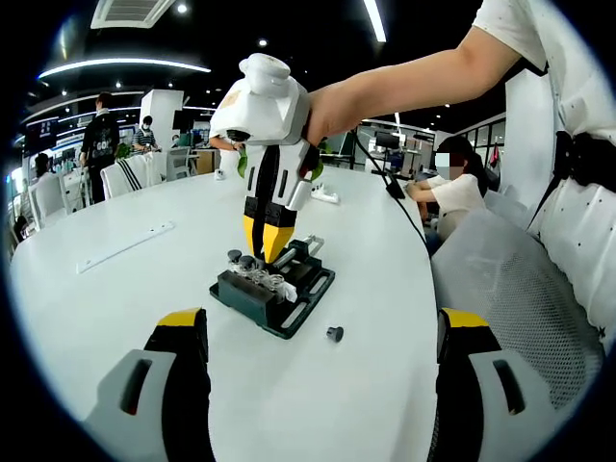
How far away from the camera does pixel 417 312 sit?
0.223m

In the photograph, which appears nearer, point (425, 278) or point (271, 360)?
point (271, 360)

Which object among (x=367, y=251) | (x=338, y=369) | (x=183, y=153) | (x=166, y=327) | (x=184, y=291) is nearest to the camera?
(x=166, y=327)

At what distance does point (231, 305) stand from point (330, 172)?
1150 millimetres

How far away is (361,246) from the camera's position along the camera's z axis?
383 millimetres

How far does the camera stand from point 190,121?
2437 millimetres

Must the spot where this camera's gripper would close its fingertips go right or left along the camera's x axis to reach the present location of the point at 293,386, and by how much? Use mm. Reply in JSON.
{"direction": "left", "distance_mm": 23}

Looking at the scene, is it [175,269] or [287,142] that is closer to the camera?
[287,142]

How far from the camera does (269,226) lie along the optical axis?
19.0cm

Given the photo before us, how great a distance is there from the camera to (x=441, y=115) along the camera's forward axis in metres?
3.524

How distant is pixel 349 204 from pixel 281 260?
0.430 m

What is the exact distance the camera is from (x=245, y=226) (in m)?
0.209

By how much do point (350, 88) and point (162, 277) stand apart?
33.7 centimetres

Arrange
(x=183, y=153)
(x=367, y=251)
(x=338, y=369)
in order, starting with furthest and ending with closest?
(x=183, y=153), (x=367, y=251), (x=338, y=369)

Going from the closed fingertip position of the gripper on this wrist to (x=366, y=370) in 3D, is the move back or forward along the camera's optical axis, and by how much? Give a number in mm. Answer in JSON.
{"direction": "forward", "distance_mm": 33}

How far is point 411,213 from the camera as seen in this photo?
0.635 metres

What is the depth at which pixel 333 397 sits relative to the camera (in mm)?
122

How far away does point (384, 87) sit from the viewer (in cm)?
15.1

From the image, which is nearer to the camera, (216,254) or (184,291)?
(184,291)

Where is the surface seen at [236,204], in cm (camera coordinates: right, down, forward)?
(-23.0, -6.0, 54.7)

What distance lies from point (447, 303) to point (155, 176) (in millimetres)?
1120

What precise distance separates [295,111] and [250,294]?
6.87 inches

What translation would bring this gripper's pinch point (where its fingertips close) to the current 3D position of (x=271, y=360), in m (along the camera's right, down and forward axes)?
(-0.045, 0.067, 0.038)

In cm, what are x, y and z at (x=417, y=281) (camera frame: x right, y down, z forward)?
(16.2, 9.0, 28.7)

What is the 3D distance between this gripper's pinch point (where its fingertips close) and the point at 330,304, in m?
0.126

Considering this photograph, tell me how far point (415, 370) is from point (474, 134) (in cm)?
474.2

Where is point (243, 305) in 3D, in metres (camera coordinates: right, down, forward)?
(-0.076, 0.085, 0.192)
